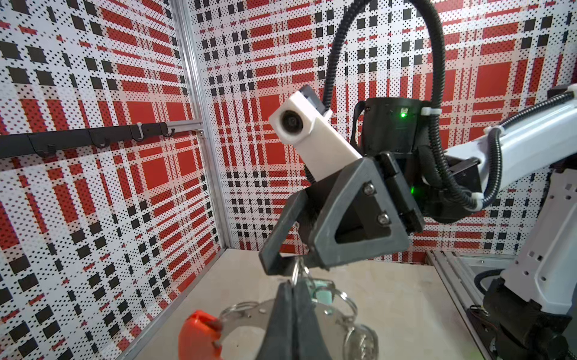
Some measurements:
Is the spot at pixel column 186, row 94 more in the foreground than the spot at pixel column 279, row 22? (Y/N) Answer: N.
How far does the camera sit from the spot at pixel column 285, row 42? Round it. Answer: 59 cm.
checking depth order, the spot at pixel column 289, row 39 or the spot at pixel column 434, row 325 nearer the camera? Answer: The spot at pixel column 434, row 325.
